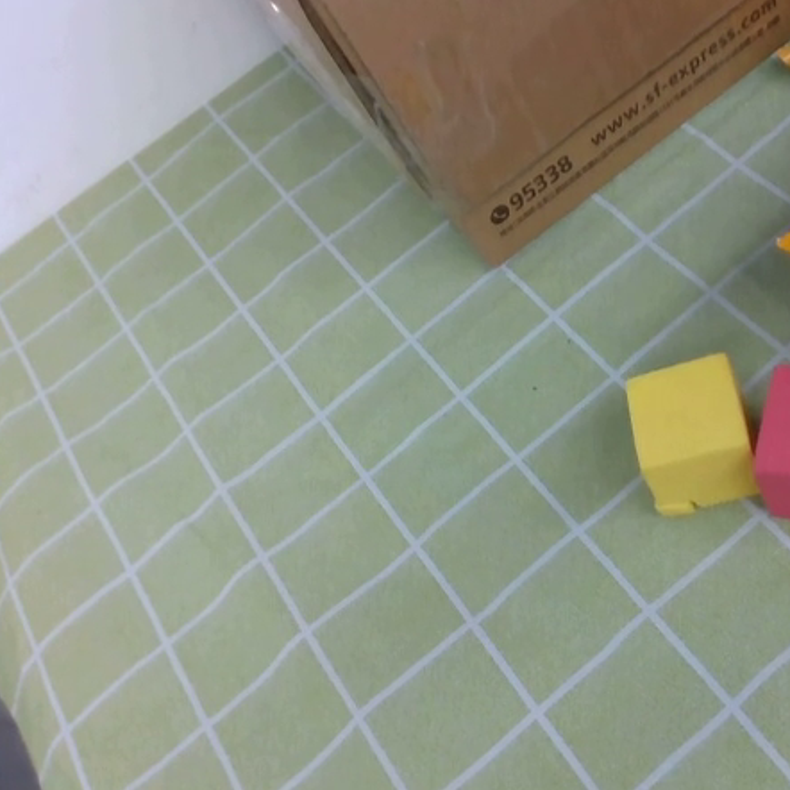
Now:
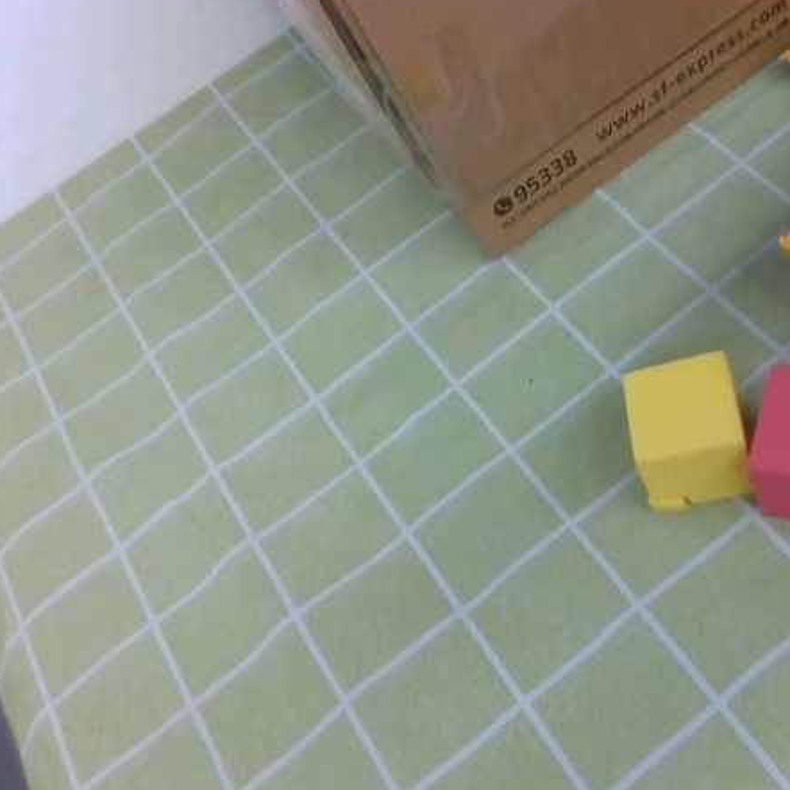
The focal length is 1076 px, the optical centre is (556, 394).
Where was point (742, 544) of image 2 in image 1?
[751, 545]
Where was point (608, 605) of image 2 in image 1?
[618, 611]
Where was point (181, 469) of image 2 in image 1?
[189, 489]
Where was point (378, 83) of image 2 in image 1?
[370, 98]
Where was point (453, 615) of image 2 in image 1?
[463, 627]
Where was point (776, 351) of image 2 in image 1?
[779, 351]
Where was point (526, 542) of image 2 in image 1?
[534, 551]
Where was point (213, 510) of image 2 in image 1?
[222, 529]
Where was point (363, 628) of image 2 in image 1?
[375, 642]
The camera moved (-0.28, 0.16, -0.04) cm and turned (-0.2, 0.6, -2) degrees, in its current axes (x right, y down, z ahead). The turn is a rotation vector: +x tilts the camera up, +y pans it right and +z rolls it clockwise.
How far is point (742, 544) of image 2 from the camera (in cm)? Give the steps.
In image 1: (751, 545)
Lens distortion: small
With the camera's turn undone = (751, 545) rotated by (0.2, -0.6, 2) degrees = (734, 547)
Parallax in x = 734 - 742 = -8 px, too small to triangulate
Estimated depth: about 35.3 cm
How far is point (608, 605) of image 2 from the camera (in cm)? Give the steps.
In image 1: (618, 611)
Lens distortion: small
With the camera's turn undone = (618, 611) rotated by (0.2, -0.6, 2) degrees = (599, 609)
Parallax in x = 599 - 608 = -9 px, too small to triangulate
Estimated depth: about 35.6 cm
